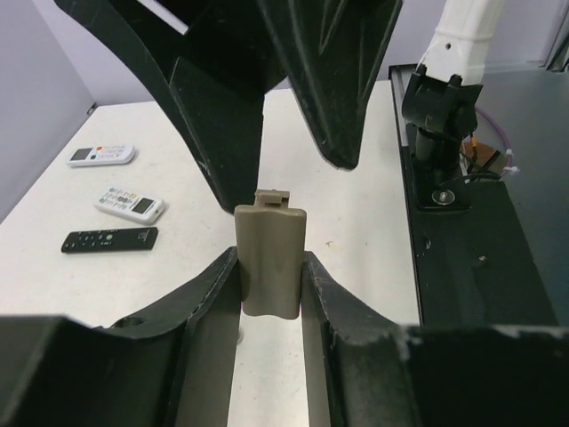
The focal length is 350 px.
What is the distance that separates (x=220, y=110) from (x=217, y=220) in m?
0.39

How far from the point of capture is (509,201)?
1.527 feet

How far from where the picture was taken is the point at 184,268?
1.601 ft

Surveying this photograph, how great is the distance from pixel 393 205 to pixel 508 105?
0.31m

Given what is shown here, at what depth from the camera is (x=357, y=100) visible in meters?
0.12

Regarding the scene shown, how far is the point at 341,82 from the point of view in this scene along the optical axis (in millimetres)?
116

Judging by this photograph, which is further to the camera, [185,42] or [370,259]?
[370,259]

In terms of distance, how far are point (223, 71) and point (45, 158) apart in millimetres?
768

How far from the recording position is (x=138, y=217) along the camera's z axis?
0.54 metres

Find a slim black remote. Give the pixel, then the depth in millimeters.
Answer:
(108,239), 531 millimeters

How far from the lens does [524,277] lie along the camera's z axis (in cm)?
39.3

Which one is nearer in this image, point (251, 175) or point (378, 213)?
point (251, 175)

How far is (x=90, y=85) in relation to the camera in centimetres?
86.6

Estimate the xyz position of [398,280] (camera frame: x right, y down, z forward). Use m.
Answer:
(0.141, 0.076, 0.423)

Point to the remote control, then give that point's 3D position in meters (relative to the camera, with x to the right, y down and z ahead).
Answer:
[269,253], at (-0.005, 0.013, 0.124)

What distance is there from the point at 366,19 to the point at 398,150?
471 mm

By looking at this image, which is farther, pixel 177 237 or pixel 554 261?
pixel 177 237

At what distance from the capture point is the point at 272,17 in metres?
0.10

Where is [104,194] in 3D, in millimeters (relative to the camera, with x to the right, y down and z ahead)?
(-304, -39, 592)
